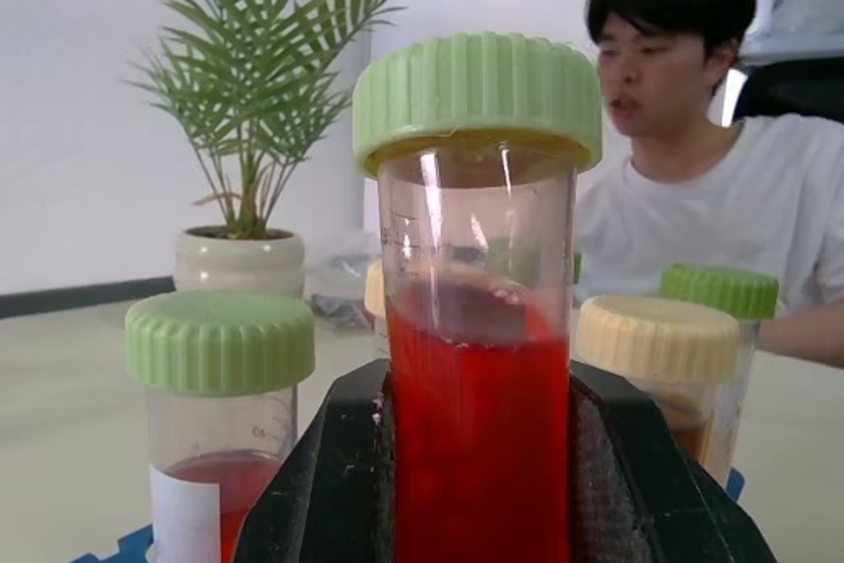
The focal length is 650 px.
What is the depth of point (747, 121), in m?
0.860
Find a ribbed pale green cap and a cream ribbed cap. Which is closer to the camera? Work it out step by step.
Ribbed pale green cap: pixel (199, 342), depth ~ 11.3 cm
Cream ribbed cap: pixel (654, 339), depth ~ 13.8 cm
Depths: 11.3 < 13.8
Closer to the camera: ribbed pale green cap
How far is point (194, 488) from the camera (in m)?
0.122
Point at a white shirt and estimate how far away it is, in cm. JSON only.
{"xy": [802, 207], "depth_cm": 82.0}
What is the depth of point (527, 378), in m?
0.078
